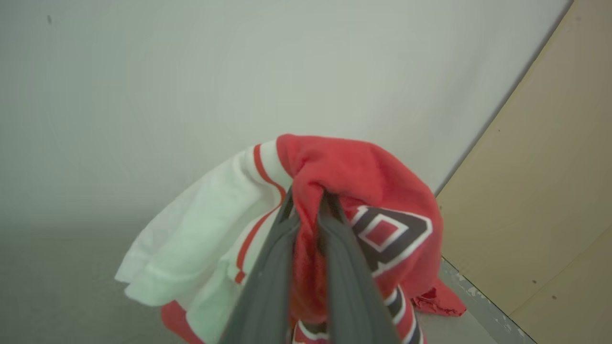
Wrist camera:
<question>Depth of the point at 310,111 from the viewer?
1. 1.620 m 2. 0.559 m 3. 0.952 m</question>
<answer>2.</answer>
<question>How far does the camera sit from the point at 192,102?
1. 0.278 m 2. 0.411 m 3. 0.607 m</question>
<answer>2.</answer>
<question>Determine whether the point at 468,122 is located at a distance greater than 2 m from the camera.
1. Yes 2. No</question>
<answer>2.</answer>
